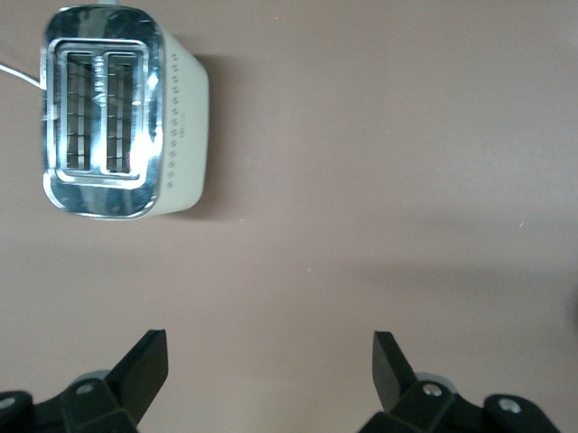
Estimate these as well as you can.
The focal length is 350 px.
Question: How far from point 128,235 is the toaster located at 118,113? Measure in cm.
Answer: 24.4 cm

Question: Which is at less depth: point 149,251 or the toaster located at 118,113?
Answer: The toaster located at 118,113

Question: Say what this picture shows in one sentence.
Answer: A white toaster with a shiny metal top sits on a plain beige-grey surface, seen from above, with the two black fingers of a gripper at the bottom edge.

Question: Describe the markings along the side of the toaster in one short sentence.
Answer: A row of small dark marks runs along its white side.

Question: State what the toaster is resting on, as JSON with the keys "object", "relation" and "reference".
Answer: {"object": "toaster", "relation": "on", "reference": "plain beige-grey surface"}

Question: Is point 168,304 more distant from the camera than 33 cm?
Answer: Yes

